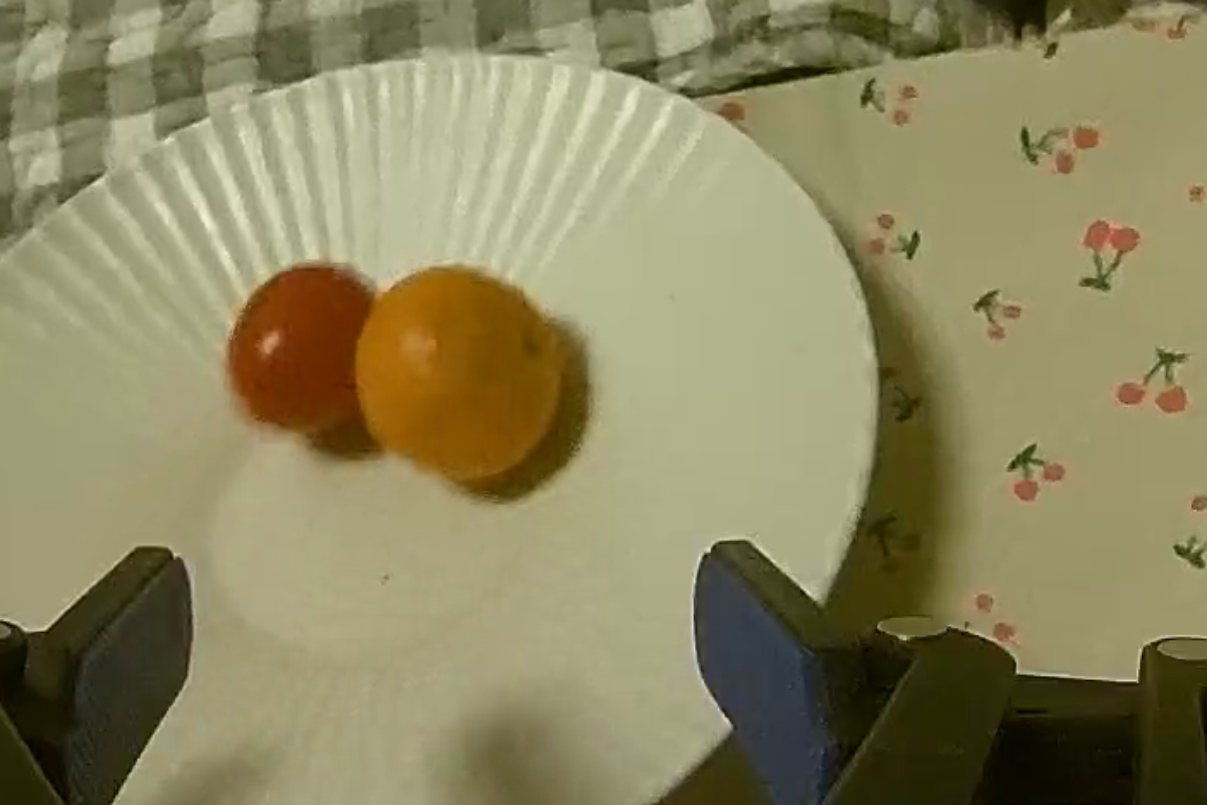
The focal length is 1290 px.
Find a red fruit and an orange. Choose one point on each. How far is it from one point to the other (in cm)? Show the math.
Red fruit: pixel (294, 335), depth ≈ 26.5 cm
Orange: pixel (457, 359), depth ≈ 24.7 cm
Offset in the image plane ≈ 3.4 cm
Depth offset = 26.5 − 24.7 = 1.8 cm
Distance = √(offset in the image plane² + depth offset²) = √(3.4² + 1.8²) = 3.8 cm
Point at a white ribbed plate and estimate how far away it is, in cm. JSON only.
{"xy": [438, 692], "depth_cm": 22.8}
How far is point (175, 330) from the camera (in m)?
0.303
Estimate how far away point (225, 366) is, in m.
0.299
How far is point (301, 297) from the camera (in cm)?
27.2
